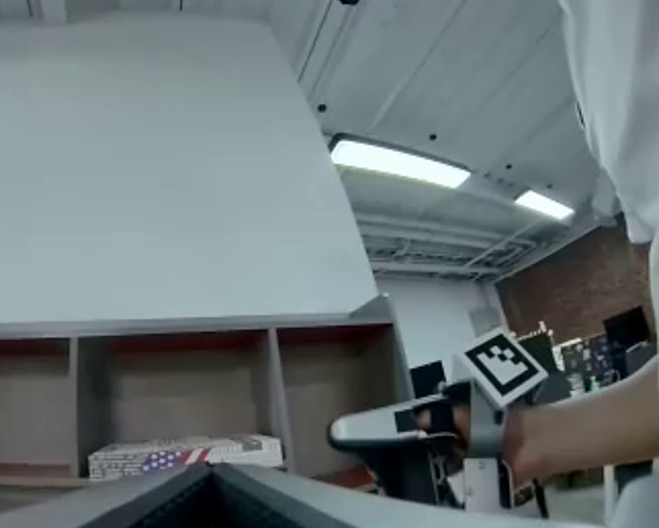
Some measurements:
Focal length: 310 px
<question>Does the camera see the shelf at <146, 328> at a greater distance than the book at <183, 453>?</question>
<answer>Yep</answer>
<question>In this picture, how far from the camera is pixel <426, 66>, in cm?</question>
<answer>I'd estimate 204.1cm.</answer>
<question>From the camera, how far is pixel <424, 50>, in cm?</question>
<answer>Around 193.3cm.</answer>
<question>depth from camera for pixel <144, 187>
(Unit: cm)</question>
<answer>Pixel <144, 187> sits about 65.7cm away.</answer>
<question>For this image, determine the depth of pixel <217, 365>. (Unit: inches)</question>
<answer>About 21.3in from the camera.</answer>
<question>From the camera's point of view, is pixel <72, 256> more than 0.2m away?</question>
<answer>Yep</answer>
